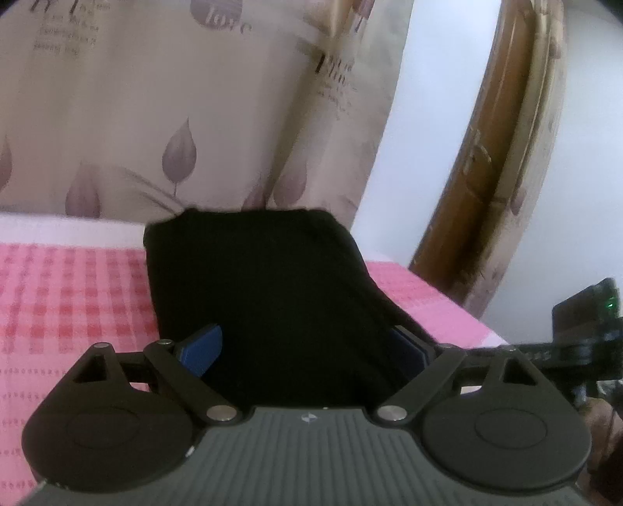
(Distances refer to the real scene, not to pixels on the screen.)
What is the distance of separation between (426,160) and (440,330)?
508 mm

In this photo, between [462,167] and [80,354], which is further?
[462,167]

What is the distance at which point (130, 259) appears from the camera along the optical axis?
283 millimetres

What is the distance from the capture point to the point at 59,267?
208mm

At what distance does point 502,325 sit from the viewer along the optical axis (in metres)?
1.316

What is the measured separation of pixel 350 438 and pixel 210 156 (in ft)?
1.377

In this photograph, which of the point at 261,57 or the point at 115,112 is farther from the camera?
the point at 261,57

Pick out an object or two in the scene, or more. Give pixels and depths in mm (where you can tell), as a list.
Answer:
- pink checked sheet (66,296): 187 mm
- black garment (265,296)
- curtain (164,117): 322 mm

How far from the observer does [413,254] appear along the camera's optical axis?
939mm

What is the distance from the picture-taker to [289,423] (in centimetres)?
5.7

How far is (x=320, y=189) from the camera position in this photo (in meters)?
0.530

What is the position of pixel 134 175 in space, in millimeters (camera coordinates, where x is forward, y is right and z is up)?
(338, -238, 116)

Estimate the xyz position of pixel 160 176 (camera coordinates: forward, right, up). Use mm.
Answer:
(363, -209, 117)

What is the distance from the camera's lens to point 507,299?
129.7cm

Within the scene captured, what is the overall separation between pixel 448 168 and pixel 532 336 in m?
1.124

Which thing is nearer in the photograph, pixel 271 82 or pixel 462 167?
pixel 271 82

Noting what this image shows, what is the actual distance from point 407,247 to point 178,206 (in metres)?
0.701

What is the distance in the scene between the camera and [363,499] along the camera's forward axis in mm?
35
